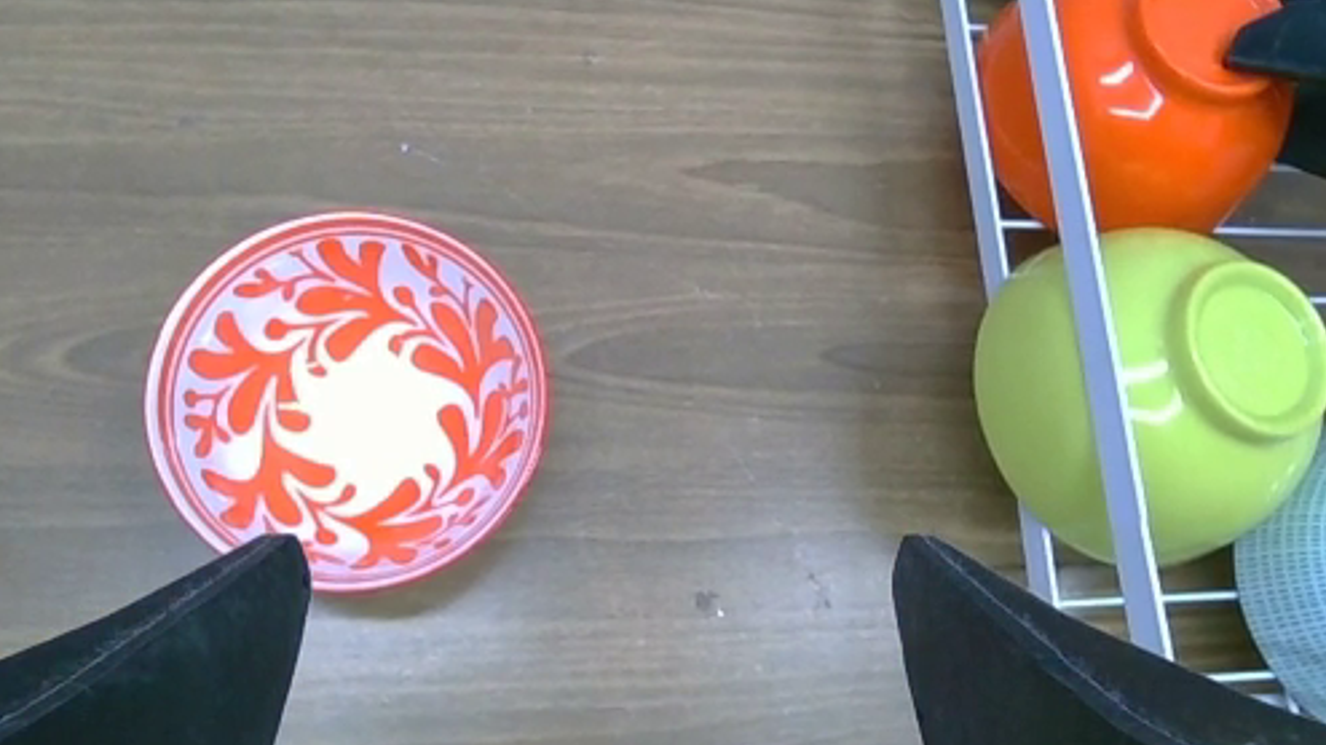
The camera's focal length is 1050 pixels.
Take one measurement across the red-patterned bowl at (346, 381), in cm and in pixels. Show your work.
Physical size: about 11.4 cm
Opposite edges: (168, 322), (531, 474)
Size in the image = sqrt((531 - 168)^2 + (474 - 322)^2) = 394 px
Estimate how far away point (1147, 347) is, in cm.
29.4
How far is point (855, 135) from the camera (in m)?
0.42
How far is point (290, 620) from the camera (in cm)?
14.6
